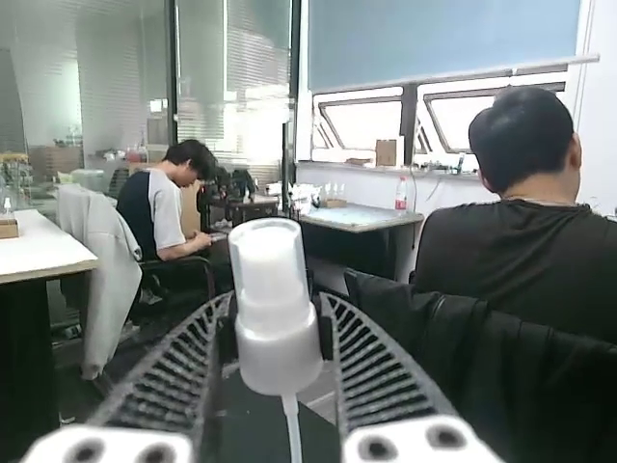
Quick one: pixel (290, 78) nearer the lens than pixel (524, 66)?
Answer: no
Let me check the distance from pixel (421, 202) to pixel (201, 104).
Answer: around 1.43 m
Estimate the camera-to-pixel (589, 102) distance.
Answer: around 1.75 m
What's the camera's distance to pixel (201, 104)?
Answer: around 2.67 m
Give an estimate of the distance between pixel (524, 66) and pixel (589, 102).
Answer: around 0.31 m
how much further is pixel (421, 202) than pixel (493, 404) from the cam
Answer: around 1.75 m
